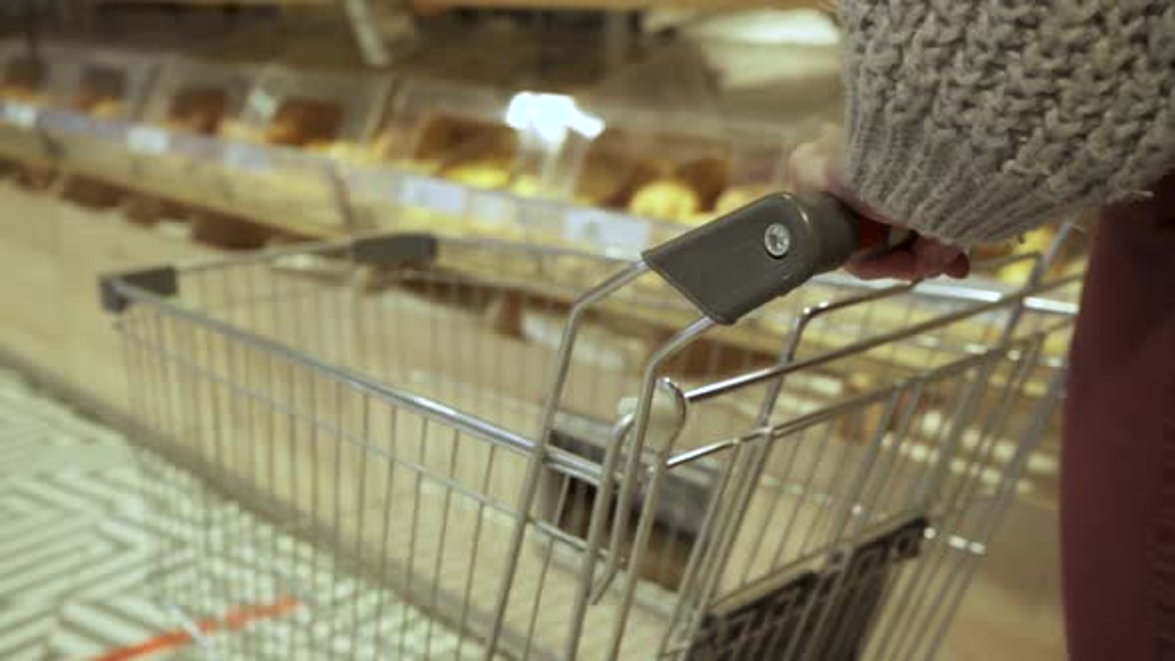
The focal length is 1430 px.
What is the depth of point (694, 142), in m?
2.58
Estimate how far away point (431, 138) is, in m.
2.85
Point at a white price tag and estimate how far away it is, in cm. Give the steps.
Position in the image: (606, 229)
Edges: (564, 221), (648, 237)
Span in pixels = sqrt((648 - 564)^2 + (237 - 221)^2) = 86 px
Real span ≈ 14.0 cm
Depth = focal length * real span / span in pixels = 1430 * 14.0 / 86 = 232.8 cm
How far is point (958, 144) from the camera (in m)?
1.29
